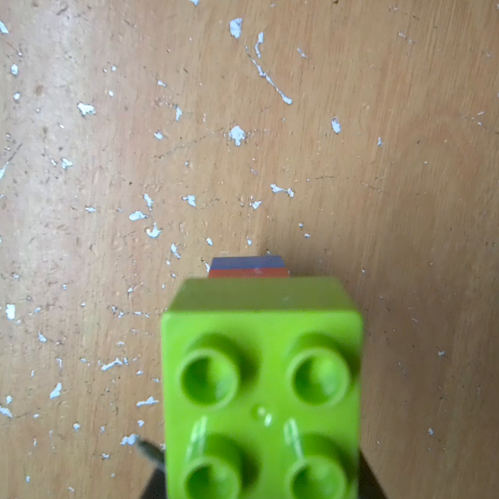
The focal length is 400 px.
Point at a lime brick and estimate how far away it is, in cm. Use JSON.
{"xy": [262, 341], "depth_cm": 6.1}
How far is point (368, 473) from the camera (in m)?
0.07
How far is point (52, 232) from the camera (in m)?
0.21
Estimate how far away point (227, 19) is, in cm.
20.0
